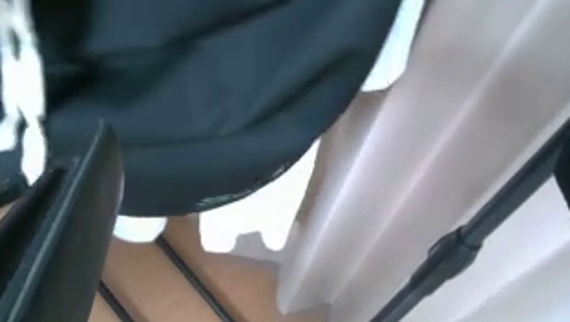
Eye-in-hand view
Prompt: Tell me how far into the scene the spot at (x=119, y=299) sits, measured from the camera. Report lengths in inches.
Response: Estimated at 48.0 in.

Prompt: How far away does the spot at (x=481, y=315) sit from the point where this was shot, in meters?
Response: I'd estimate 0.923 m.

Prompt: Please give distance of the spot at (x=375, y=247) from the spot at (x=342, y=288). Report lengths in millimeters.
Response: Around 189 mm.

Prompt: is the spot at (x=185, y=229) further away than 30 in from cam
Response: Yes.

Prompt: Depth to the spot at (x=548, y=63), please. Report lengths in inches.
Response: The depth is 24.1 in.

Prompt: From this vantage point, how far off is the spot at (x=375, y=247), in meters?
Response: About 1.054 m from the camera.

